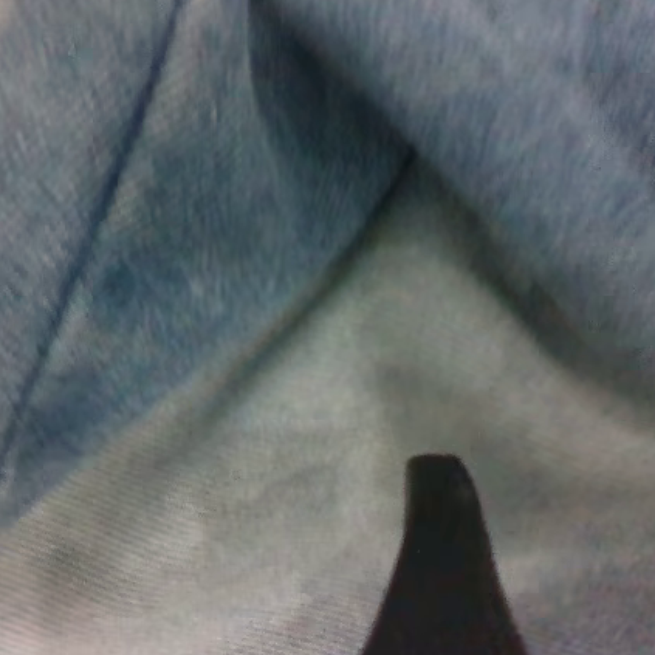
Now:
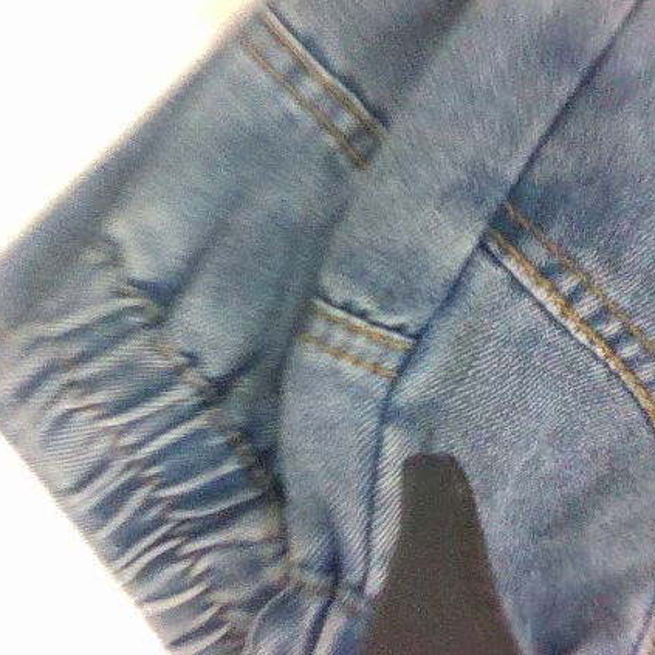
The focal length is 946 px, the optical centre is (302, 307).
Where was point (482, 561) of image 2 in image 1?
on the gripper
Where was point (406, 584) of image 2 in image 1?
on the gripper
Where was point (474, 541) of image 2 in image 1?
on the gripper
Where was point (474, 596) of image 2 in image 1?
on the gripper
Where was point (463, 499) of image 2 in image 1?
on the gripper
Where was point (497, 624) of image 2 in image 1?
on the gripper
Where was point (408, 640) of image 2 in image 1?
on the gripper
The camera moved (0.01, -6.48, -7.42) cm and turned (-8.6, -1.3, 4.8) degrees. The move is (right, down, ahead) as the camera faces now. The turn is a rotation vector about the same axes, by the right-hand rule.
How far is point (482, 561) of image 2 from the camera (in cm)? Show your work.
Same point in image 1: it moves with the camera, so can't triangulate
Estimated depth ≈ 9.7 cm
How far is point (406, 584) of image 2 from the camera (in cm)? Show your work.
Same point in image 1: it moves with the camera, so can't triangulate
Estimated depth ≈ 9.6 cm
